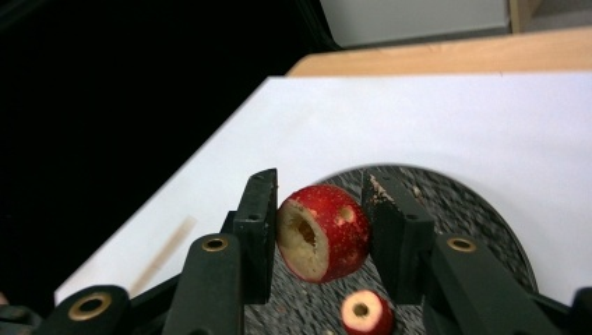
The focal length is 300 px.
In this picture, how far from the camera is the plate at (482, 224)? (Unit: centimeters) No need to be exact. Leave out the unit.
19
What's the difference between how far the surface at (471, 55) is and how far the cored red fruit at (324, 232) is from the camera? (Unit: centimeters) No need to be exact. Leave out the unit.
27
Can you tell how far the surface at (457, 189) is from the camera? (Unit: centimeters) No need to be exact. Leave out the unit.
22
